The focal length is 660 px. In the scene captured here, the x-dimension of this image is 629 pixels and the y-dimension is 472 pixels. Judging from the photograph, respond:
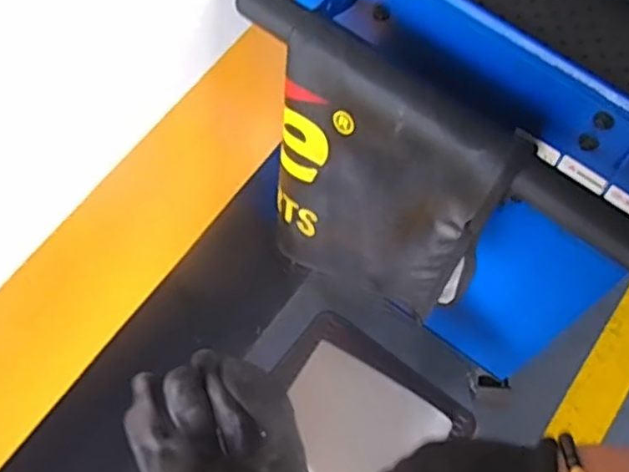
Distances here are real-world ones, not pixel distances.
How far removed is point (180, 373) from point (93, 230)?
0.499m

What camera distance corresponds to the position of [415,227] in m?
0.630

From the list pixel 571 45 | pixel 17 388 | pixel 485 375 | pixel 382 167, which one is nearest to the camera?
pixel 571 45

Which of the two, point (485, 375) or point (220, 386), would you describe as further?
point (485, 375)

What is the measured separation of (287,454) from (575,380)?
1147 mm

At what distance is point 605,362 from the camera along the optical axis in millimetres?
1367

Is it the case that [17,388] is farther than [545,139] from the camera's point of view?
Yes

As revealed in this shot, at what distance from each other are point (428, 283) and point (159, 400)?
1.275 ft

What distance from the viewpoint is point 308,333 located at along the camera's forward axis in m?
1.013

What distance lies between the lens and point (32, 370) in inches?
31.34

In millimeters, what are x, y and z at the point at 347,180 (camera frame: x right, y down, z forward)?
(34, -54, 655)

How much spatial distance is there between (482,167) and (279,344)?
923 mm

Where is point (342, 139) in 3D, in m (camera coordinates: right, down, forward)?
(0.028, -0.089, 0.626)

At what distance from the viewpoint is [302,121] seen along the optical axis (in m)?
0.645

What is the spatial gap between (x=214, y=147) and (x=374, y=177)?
33.5 centimetres

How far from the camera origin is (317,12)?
1.996 feet

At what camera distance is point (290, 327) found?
1393 mm

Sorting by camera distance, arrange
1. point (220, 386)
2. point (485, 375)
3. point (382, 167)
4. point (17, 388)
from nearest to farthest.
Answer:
point (220, 386)
point (382, 167)
point (17, 388)
point (485, 375)

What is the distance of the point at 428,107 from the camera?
21.84 inches

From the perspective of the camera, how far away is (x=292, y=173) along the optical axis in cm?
70.0

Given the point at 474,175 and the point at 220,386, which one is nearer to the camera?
the point at 220,386

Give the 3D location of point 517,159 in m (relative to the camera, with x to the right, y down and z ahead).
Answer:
(0.165, -0.061, 0.534)

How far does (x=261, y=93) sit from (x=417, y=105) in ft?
1.230
